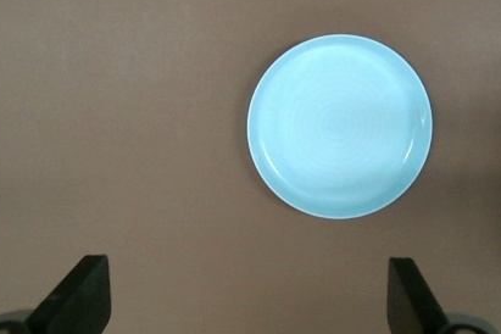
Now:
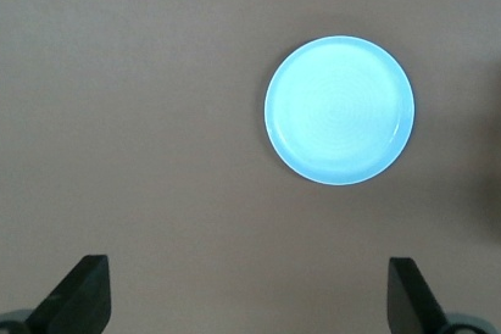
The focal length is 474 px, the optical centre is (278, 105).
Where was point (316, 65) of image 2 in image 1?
[309, 71]
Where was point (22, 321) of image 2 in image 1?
on the gripper
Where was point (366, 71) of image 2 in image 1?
[370, 76]
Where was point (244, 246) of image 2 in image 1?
[230, 296]
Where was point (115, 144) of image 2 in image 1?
[66, 177]
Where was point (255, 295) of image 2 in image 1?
out of view
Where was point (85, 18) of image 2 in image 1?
[24, 25]
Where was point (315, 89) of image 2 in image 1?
[308, 101]
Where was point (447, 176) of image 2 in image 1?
[476, 200]
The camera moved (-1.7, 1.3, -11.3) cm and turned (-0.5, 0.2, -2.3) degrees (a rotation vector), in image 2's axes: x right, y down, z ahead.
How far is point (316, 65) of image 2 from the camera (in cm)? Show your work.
In image 1: (309, 71)
Lens distortion: small
Corrected for the turn = (309, 71) rotated by (0.5, -0.2, 2.3) degrees = (309, 68)
Disparity in x = 309 − 316 = -7 px, too small to triangulate
Depth ≈ 59.7 cm
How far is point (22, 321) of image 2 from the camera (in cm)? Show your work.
In image 1: it moves with the camera, so can't triangulate
Depth ≈ 11.5 cm
